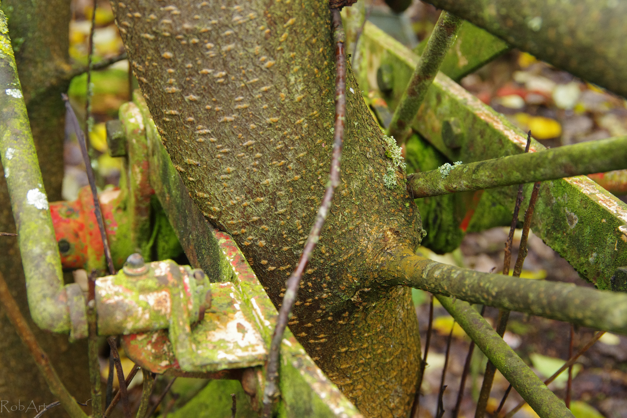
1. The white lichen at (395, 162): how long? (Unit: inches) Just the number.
1.4
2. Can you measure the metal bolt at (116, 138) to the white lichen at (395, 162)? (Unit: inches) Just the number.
9.7
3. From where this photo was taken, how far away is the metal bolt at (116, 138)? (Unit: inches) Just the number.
24.6
